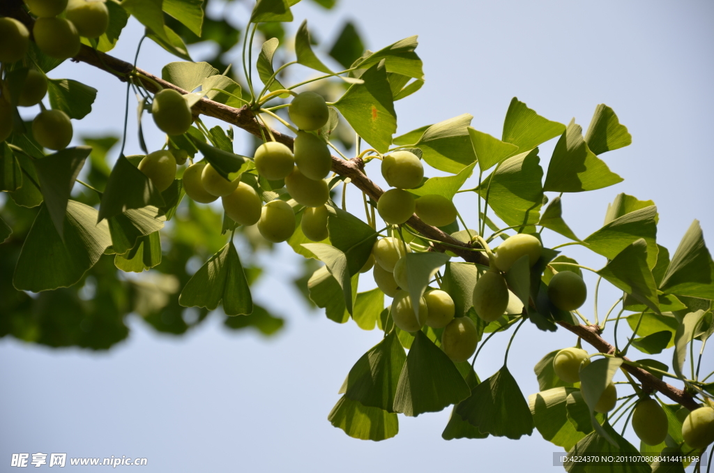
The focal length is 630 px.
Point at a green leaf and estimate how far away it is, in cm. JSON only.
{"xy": [58, 253], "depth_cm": 33.6}
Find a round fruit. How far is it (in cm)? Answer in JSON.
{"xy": [491, 296], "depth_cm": 30.6}
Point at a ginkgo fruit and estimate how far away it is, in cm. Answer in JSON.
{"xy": [312, 155], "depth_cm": 29.6}
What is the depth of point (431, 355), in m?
0.337
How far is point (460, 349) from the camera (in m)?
0.335
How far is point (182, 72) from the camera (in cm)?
35.6
